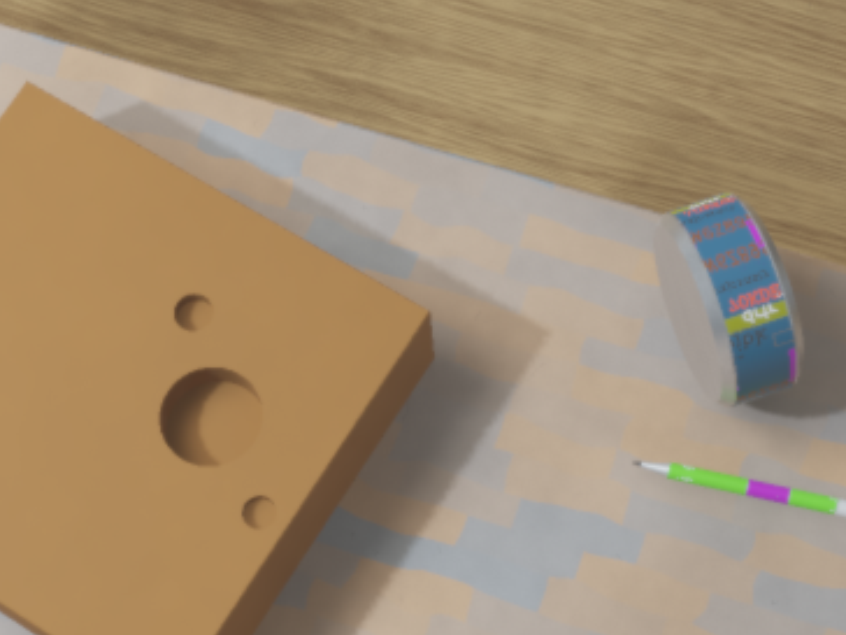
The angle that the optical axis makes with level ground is 70°.
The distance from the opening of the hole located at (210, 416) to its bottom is 0.7 in.
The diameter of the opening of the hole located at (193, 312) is 0.7 in.
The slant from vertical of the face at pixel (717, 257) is 83°.
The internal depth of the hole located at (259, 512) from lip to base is 0.2 in.
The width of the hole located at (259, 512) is 0.6 in.
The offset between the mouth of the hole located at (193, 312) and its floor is 0.3 in.
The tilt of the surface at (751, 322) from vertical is 57°.
